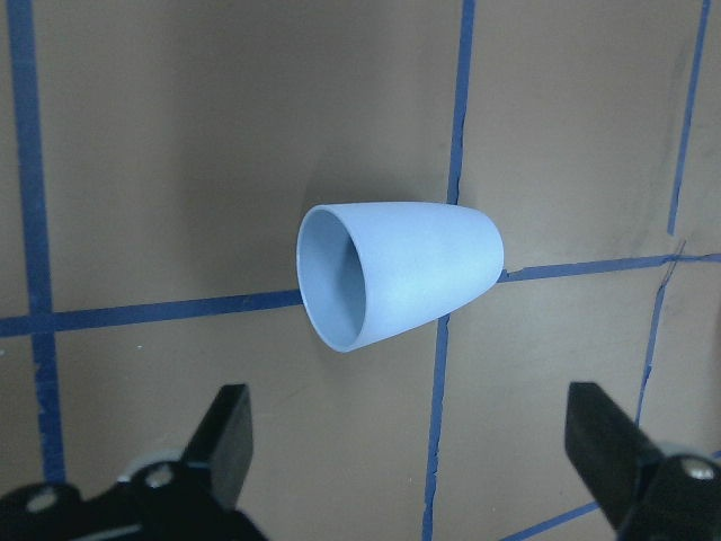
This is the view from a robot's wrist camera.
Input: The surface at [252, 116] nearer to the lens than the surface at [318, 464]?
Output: Yes.
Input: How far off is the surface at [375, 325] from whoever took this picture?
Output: About 257 mm.
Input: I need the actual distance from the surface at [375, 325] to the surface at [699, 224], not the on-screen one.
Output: About 403 mm.
